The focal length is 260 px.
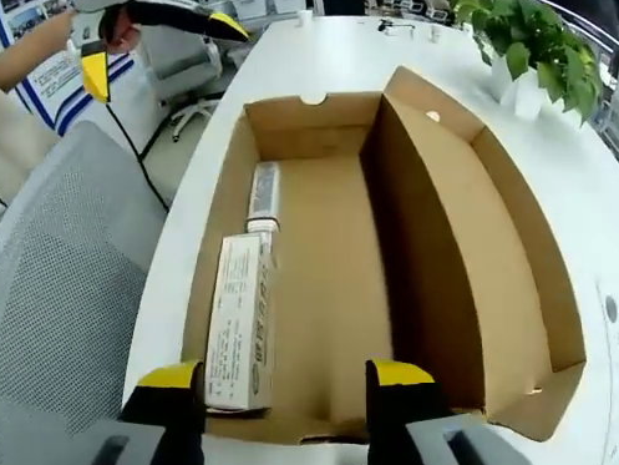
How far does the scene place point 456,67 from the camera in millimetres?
548

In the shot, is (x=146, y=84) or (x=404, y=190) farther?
(x=146, y=84)

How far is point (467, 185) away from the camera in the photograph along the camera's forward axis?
201 millimetres

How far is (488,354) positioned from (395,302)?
109 mm

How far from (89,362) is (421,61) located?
35.02 inches

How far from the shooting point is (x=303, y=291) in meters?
0.219

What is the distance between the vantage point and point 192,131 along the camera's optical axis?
1.871m

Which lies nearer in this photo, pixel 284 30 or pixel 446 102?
pixel 446 102

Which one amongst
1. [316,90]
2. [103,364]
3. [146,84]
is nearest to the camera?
[103,364]

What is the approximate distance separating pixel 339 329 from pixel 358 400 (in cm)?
5.9

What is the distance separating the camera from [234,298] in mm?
153

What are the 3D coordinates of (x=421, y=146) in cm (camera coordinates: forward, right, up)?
(19.5, 9.4, 7.1)

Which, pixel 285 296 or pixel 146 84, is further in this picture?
pixel 146 84

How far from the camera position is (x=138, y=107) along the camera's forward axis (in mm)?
1576

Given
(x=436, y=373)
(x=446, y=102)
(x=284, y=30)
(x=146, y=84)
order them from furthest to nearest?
1. (x=146, y=84)
2. (x=284, y=30)
3. (x=446, y=102)
4. (x=436, y=373)

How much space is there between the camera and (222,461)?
0.137 m

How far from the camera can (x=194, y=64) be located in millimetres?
1602

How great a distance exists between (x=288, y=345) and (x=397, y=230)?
0.453ft

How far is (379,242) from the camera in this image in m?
0.241

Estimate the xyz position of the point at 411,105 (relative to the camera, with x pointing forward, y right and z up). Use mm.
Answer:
(259, 119, 145)

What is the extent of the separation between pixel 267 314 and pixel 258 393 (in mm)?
59

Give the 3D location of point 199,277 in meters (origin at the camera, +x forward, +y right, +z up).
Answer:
(0.144, -0.065, -0.026)

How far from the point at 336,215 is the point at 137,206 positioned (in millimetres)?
232
